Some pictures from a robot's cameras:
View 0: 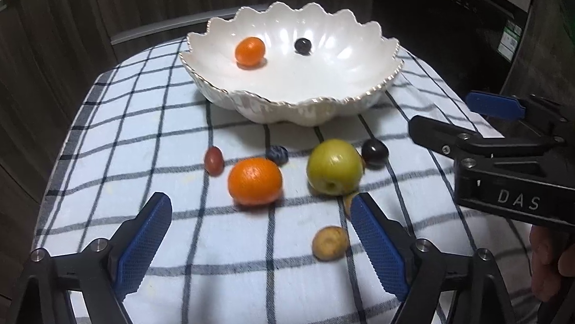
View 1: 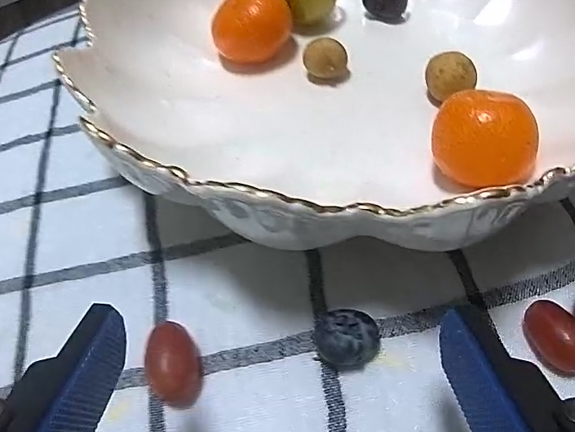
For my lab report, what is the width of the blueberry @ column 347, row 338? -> ~23 millimeters.
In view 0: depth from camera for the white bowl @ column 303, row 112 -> ~206 millimeters.
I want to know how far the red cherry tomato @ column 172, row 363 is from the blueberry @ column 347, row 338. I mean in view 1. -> ~59 millimeters.
